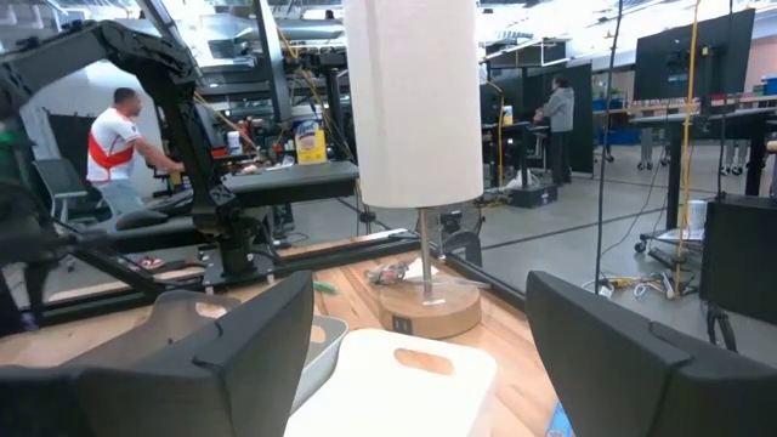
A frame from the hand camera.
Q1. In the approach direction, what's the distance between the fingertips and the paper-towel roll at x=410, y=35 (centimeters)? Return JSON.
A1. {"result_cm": 33.1}

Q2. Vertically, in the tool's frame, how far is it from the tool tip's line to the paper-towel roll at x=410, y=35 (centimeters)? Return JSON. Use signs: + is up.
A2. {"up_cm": 9.2}

